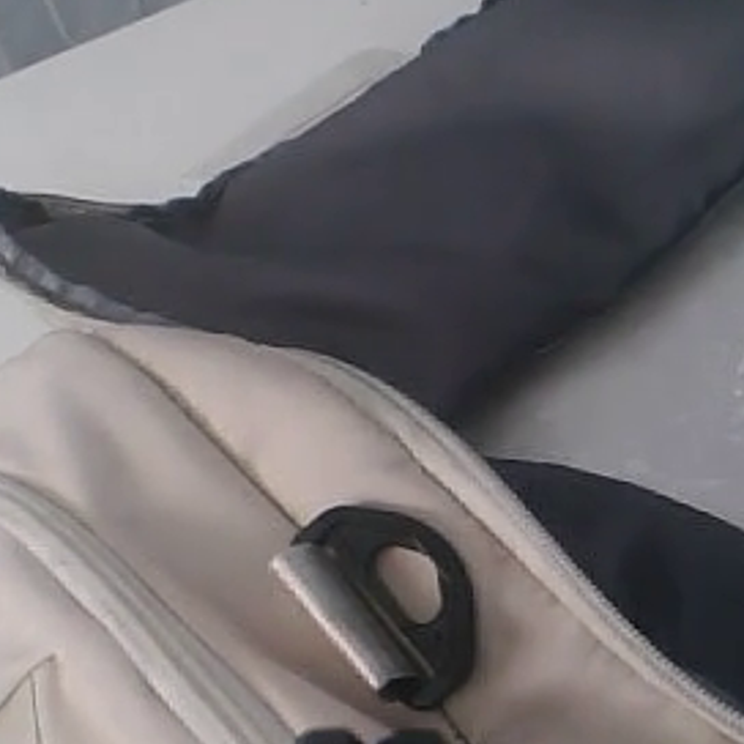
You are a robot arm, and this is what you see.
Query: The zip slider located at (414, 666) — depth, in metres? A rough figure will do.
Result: 0.26
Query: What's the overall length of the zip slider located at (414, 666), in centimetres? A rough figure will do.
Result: 4
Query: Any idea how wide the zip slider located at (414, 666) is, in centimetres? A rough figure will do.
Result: 3
